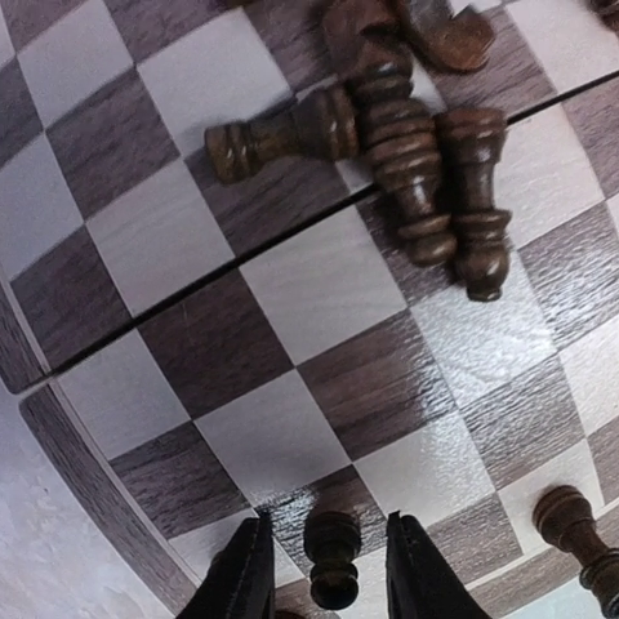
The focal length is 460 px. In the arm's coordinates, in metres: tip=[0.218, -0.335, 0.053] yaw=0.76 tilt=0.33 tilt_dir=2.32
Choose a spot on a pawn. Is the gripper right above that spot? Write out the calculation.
Pawn: pixel (317, 128)
Spot straight below the gripper: (328, 490)
Gap right in the picture: about -0.001 m
Gap up in the picture: about 0.088 m
Picture right, in the arm's axes = (cos(yaw), sin(yaw)) = (cos(0.76), sin(0.76)) = (0.725, 0.689)
Picture up, in the arm's axes = (-sin(yaw), cos(yaw)) = (-0.689, 0.725)
Move = gap right * picture right + gap up * picture up = -0.001 * (0.725, 0.689) + 0.088 * (-0.689, 0.725) = (-0.061, 0.063) m
Target = tip + move = (0.218, -0.335) + (-0.061, 0.063) = (0.157, -0.272) m
Length of the move = sqrt((-0.061)^2 + 0.063^2) = 0.088 m
Lined up (within 0.02 m)? 0.088 >= 0.02, so no
